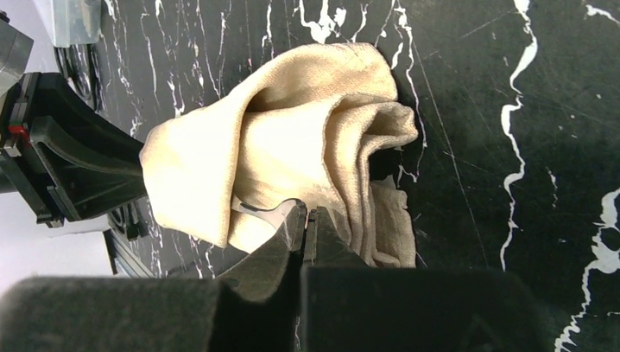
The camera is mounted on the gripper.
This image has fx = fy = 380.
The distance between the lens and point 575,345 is 13 cm.
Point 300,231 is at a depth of 11 cm.
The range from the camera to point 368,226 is 15 cm.
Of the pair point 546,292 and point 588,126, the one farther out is point 546,292.
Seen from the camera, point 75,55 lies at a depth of 55 cm.
